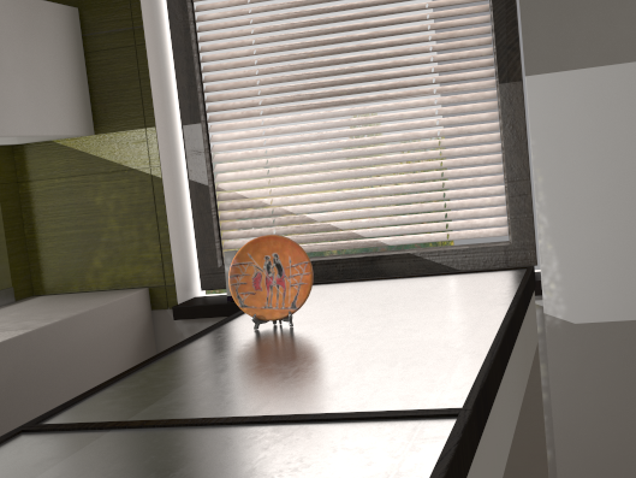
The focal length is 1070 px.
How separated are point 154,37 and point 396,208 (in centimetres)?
103

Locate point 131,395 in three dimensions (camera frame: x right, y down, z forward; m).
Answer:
(-0.30, 0.25, 1.70)

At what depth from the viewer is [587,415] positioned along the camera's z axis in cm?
329

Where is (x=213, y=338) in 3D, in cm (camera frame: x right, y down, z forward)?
(-21, 20, 217)

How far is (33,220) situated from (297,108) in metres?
1.03

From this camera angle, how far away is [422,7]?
3.59 metres

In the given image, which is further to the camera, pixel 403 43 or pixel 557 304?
pixel 403 43

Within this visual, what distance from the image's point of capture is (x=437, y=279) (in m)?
2.74

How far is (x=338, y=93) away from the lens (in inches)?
145

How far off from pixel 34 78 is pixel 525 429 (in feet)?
5.99

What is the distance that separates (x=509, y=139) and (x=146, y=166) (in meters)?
1.23

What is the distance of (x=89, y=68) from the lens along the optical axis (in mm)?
3701

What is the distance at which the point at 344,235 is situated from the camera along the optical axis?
3.74 m

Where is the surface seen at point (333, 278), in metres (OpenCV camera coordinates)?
(0.05, 0.14, 3.73)

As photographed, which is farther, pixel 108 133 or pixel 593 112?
pixel 108 133

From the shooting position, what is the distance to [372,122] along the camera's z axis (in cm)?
367

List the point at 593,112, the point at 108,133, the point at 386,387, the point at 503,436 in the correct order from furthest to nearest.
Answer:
the point at 108,133 > the point at 593,112 > the point at 503,436 > the point at 386,387

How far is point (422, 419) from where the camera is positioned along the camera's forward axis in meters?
1.36

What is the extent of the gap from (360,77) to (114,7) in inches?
34.2

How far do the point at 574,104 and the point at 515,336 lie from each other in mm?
1353

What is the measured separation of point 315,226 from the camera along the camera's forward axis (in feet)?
12.4

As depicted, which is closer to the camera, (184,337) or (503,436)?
(503,436)

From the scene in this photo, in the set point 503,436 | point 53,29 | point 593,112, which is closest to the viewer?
point 503,436
